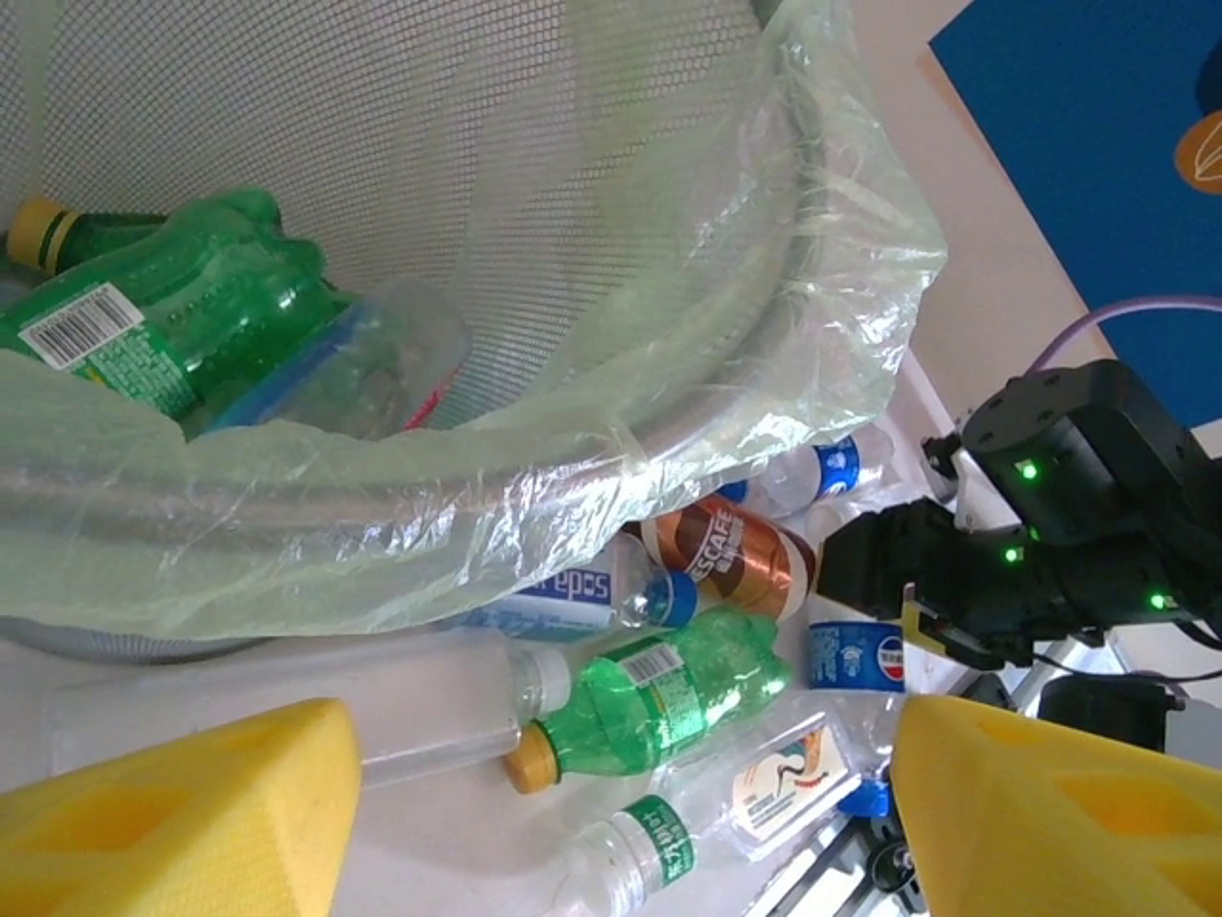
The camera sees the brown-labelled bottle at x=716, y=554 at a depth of 42.9 cm.
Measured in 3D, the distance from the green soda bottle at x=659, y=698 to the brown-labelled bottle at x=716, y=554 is 9.6 cm.
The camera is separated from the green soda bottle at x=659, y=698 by 36.5 cm.
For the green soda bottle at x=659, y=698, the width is 5.6 cm.
